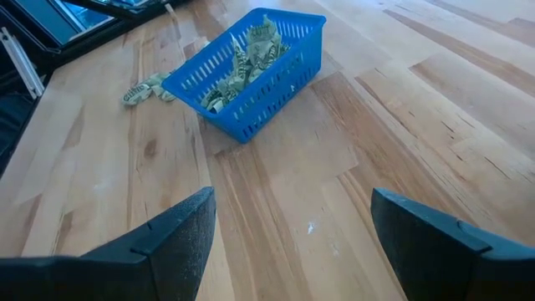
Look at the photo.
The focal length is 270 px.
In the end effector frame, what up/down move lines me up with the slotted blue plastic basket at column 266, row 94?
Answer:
Up 15mm
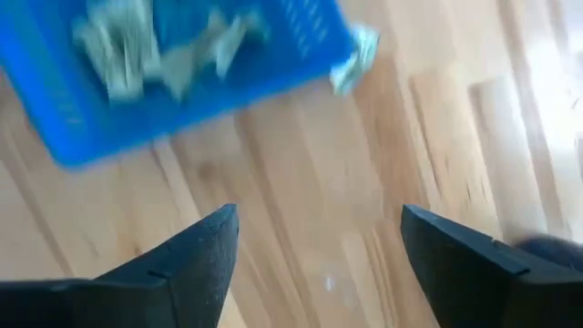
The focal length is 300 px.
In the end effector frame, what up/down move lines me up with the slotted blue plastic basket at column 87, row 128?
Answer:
Up 16mm
